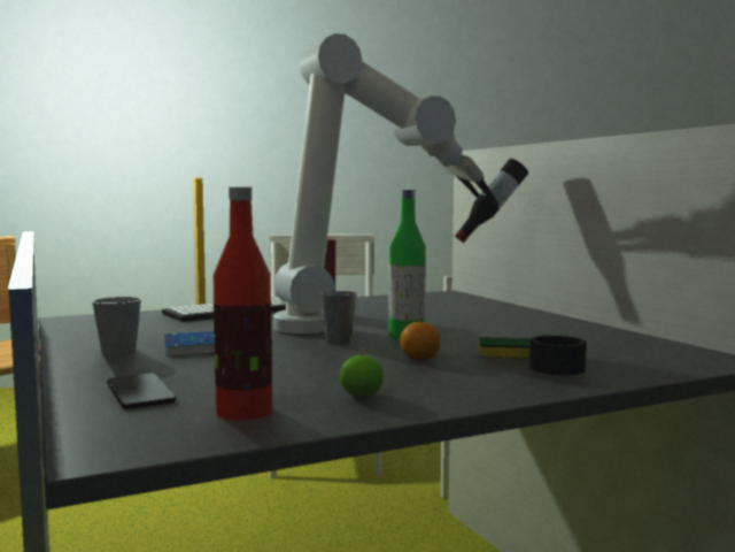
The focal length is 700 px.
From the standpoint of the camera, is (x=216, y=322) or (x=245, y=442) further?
(x=216, y=322)

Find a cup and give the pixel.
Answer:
(338, 315)

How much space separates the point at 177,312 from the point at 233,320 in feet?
2.627

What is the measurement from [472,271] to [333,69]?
838 millimetres

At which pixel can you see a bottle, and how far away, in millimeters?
[242, 319], 892 millimeters

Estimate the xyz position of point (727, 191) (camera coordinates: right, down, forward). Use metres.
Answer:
(0.664, -0.156, 1.285)

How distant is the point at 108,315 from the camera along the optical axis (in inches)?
49.14

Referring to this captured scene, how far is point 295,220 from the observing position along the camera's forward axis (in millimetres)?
1477

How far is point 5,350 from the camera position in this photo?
2468 millimetres

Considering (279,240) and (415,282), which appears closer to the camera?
(415,282)

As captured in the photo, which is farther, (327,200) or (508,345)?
(327,200)

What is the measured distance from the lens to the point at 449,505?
2.233m

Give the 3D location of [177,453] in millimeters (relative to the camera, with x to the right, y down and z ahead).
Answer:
(-215, 201, 790)

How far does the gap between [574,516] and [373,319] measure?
693mm

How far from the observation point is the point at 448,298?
1978 mm

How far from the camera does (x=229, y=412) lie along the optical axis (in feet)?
2.978

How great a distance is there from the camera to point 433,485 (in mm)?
2438

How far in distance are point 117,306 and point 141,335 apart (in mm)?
217

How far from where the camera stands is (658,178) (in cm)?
142.5
